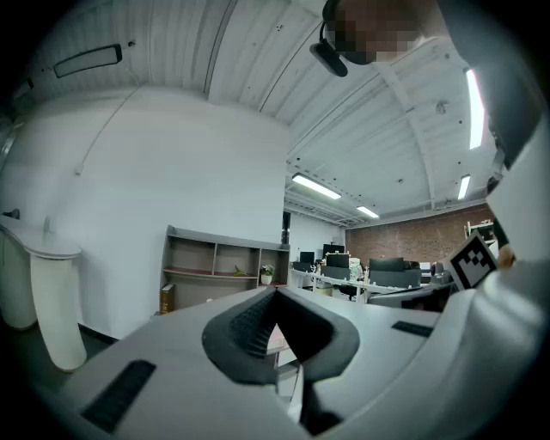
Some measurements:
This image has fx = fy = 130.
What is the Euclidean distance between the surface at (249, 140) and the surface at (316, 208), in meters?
~3.63 m
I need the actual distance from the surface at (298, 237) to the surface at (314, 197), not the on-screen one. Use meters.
~1.64 m
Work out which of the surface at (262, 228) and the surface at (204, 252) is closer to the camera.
the surface at (204, 252)
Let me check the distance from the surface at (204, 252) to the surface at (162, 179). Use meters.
~0.65 m
